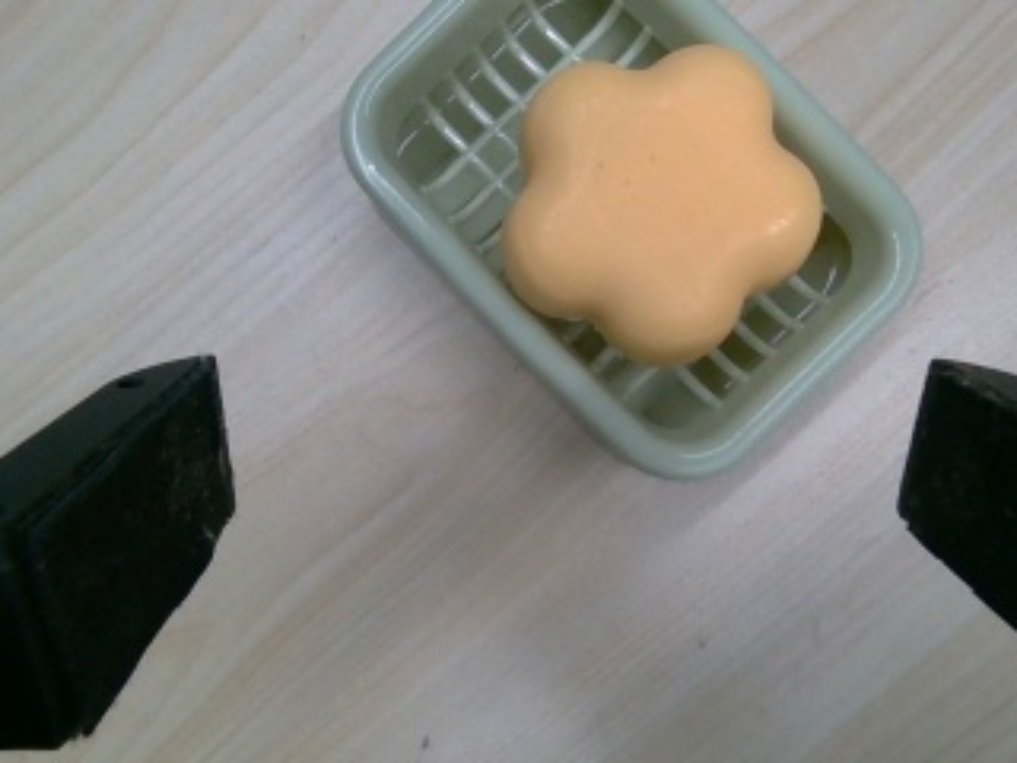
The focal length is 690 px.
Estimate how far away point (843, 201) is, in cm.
15.7
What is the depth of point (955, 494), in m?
0.085
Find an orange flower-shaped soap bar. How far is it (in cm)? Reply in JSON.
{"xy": [662, 198], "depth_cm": 13.3}
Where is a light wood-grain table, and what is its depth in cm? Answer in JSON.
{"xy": [325, 608], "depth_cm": 18.7}
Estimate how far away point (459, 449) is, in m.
0.186
